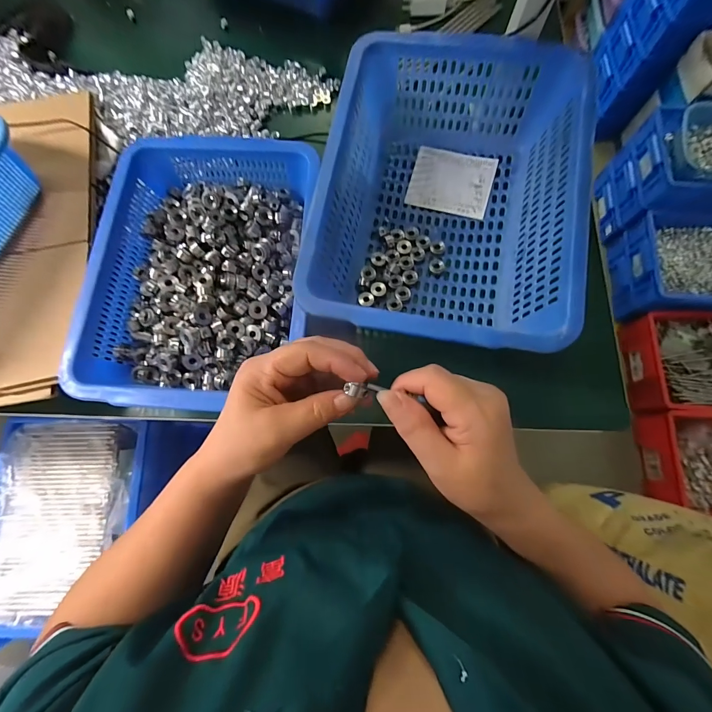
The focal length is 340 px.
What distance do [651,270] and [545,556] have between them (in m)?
1.269

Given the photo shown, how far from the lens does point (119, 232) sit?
1.246 ft

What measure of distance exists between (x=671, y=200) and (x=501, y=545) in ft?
4.900

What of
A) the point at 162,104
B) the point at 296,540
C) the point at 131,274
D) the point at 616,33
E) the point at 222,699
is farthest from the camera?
the point at 616,33

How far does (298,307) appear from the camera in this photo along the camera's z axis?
0.340 m

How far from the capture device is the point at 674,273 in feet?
3.708

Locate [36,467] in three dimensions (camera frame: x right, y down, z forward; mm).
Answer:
(-643, 224, 688)

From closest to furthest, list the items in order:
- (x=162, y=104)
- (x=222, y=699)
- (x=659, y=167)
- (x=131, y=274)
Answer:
1. (x=222, y=699)
2. (x=131, y=274)
3. (x=162, y=104)
4. (x=659, y=167)

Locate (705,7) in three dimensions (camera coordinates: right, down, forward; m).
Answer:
(1.124, -1.121, 1.101)

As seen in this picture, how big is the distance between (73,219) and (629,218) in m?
1.595

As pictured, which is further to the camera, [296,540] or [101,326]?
[101,326]

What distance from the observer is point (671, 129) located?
1159 mm

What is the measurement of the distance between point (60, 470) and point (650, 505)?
52.95 inches

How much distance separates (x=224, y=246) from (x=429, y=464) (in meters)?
0.323

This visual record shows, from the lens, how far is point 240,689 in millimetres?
157

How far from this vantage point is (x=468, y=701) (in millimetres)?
148

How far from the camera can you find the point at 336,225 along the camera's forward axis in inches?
15.18

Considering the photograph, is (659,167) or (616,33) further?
(616,33)

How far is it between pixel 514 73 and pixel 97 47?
0.789 m

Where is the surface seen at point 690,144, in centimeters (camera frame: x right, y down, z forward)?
(110.1, -69.6, 112.5)

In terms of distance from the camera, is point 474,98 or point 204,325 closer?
point 204,325

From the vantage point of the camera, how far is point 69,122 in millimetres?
449

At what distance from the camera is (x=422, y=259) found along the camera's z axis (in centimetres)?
45.3
